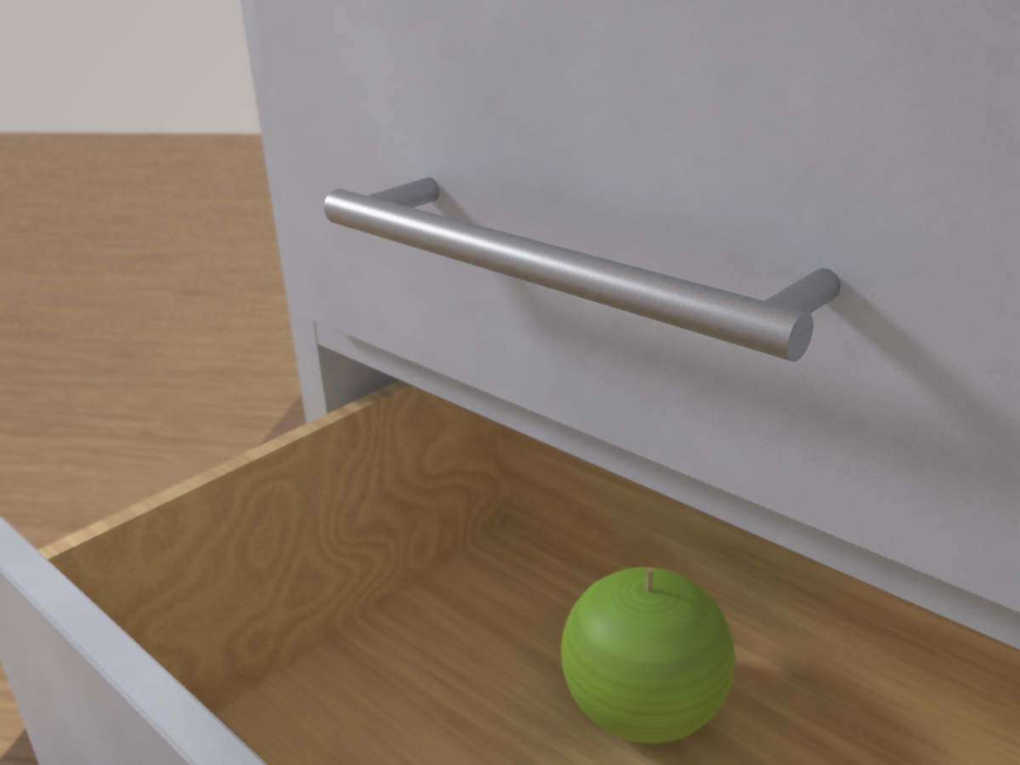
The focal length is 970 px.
**Question:** Estimate the camera's range to pixel (x=874, y=698). Measure in millimeters. A rough figure will do.
**Answer:** Measured from the camera, pixel (x=874, y=698) is 397mm away.

**Question:** am i right that pixel (x=382, y=450) is further from camera than pixel (x=46, y=535)
**Answer:** no

**Question:** Could you estimate how far pixel (x=807, y=563) is from the camera in millimeters? A rough figure will do.
**Answer:** Pixel (x=807, y=563) lies at roughly 395mm from the camera.

**Question:** Not the pixel distance, the real one: how far is pixel (x=569, y=626) from pixel (x=829, y=706) in millimeters? A rough figure will do.
**Answer:** Taking depth into account, pixel (x=569, y=626) and pixel (x=829, y=706) are 117mm apart.

